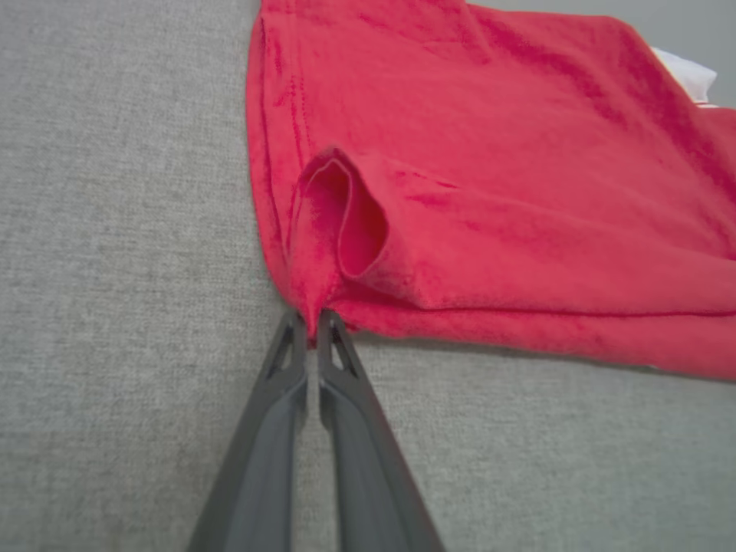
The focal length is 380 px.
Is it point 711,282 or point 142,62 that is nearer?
point 142,62

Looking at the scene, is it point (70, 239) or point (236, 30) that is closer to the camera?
point (70, 239)

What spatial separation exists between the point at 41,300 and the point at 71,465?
0.045 metres

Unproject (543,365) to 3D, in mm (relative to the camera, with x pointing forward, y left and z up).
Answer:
(148, -66, -34)

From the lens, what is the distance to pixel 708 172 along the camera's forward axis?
241 mm

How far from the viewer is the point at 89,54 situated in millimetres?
137

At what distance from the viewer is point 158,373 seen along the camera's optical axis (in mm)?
94

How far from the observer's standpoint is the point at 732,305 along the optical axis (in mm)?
184

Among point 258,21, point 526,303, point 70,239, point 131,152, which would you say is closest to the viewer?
point 70,239

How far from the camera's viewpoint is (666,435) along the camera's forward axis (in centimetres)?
15.8

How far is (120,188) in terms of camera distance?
113mm

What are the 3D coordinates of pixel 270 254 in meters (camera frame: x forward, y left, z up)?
(0.119, 0.031, 0.007)

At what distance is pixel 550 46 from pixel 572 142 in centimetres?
6.9

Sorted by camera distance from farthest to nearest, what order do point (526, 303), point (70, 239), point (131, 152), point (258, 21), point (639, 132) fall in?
point (639, 132), point (258, 21), point (526, 303), point (131, 152), point (70, 239)

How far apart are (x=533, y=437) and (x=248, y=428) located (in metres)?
0.109

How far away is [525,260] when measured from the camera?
0.153m

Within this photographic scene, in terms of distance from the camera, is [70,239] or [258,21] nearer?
[70,239]

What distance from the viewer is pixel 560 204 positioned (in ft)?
0.604

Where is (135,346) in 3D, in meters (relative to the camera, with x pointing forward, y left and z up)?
(0.094, 0.063, -0.019)

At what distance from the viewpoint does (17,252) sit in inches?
3.67

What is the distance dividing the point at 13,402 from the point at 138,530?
44mm

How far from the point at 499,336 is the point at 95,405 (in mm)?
129

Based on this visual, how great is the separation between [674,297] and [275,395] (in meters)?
0.179
